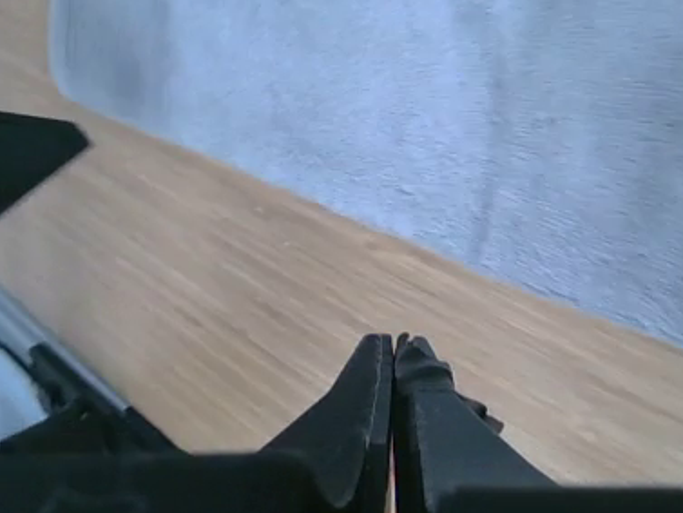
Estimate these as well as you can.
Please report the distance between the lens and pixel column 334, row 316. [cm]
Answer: 31.6 centimetres.
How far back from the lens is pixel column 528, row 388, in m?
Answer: Close to 0.250 metres.
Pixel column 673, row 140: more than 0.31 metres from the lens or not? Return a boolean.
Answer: false
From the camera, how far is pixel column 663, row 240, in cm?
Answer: Roughly 19.5 centimetres from the viewpoint.
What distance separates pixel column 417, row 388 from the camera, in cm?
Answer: 10.7 centimetres, roughly.
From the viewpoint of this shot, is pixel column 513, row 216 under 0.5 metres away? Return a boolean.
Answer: true
